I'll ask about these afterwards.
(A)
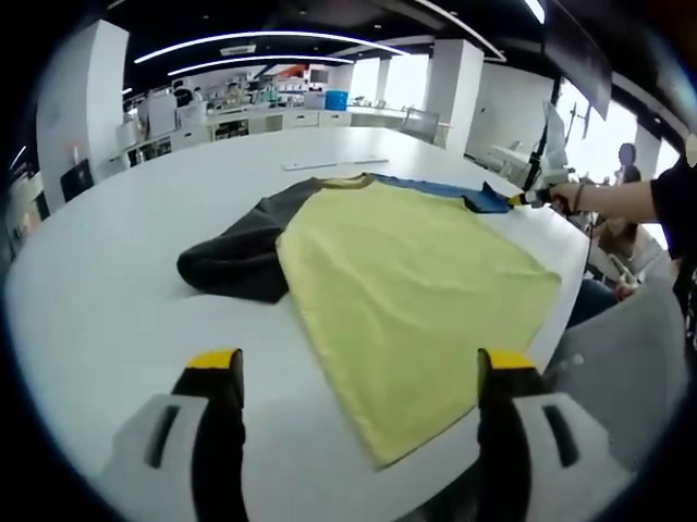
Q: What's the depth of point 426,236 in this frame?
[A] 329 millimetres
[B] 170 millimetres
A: [A]
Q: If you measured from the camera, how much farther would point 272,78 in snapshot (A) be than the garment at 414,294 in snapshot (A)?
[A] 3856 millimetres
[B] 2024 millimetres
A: [A]
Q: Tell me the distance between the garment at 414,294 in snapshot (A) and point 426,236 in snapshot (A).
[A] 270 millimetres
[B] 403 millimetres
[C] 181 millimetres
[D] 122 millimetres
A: [D]
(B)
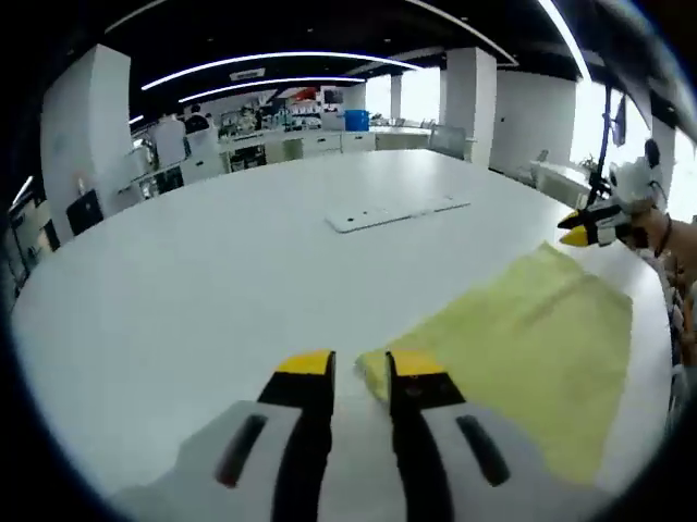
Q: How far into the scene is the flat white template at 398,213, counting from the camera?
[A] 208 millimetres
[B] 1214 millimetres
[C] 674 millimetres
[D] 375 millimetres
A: [D]
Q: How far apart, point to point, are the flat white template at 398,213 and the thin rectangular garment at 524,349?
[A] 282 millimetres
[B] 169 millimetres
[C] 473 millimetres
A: [A]
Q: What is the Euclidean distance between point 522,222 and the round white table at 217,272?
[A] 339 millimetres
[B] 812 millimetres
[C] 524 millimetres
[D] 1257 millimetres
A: [C]
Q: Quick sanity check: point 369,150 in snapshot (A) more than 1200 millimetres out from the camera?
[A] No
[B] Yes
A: [A]
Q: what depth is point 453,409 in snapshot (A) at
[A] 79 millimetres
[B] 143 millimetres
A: [B]
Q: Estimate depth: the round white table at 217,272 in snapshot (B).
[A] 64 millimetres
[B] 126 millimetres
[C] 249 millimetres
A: [C]
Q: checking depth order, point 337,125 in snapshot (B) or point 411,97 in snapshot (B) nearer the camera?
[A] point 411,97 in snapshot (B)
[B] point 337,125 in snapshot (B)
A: [B]
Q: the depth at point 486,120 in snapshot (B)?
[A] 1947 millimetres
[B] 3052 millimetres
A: [B]
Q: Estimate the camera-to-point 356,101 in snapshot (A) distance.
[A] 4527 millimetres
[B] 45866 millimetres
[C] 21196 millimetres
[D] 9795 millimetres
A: [A]
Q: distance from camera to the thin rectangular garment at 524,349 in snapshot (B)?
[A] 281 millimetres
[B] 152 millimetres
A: [B]
